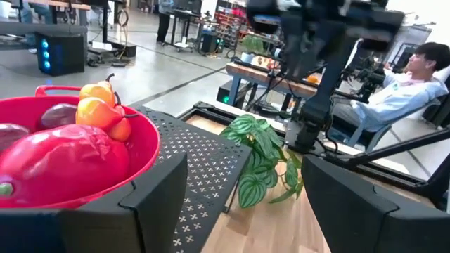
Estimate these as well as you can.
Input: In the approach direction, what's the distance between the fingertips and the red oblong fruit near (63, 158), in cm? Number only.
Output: 2.5
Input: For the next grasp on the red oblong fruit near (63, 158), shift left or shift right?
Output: left
